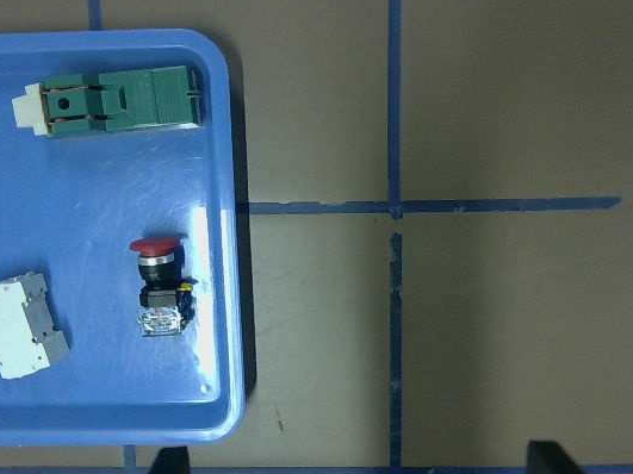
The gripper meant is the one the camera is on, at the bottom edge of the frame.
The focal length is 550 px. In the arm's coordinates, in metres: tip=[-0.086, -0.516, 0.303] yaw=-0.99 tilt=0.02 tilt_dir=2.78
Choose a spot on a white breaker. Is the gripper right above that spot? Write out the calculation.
White breaker: pixel (10, 332)
Going straight down, the gripper lands at: (335, 278)
Offset right in the image ~ -0.265 m
Offset up in the image ~ -0.034 m
Image right, in the arm's axes = (cos(yaw), sin(yaw)) = (cos(-0.99), sin(-0.99)) = (0.549, -0.836)
Image up, in the arm's axes = (-sin(yaw), cos(yaw)) = (0.836, 0.549)
Move = offset right * image right + offset up * image up = -0.265 * (0.549, -0.836) + (-0.034) * (0.836, 0.549) = (-0.174, 0.203) m
New position = tip + move = (-0.086, -0.516) + (-0.174, 0.203) = (-0.260, -0.313) m
Distance to move = sqrt((-0.174)**2 + 0.203**2) = 0.267 m
Lined up (within 0.02 m)? 0.267 >= 0.02, so no
